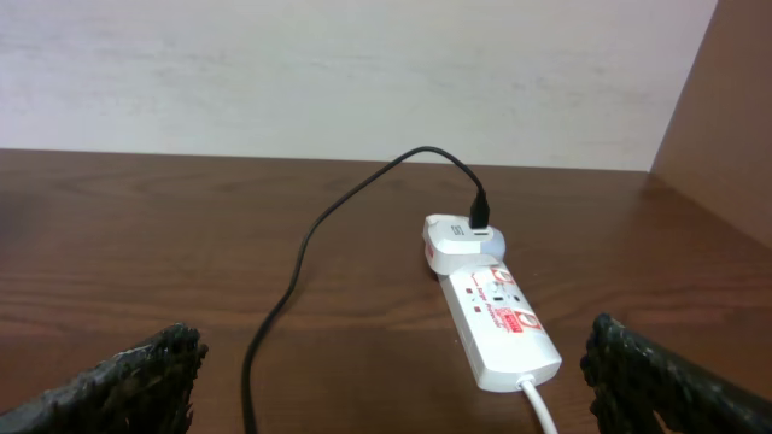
[request] What's the sideways correction so the jaws line up with the white adapter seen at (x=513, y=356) in cm?
[reply] right: 9.2 centimeters
[request] How far should I advance the hand so its fingertips are level with the white adapter in cm?
[reply] approximately 13.9 centimeters
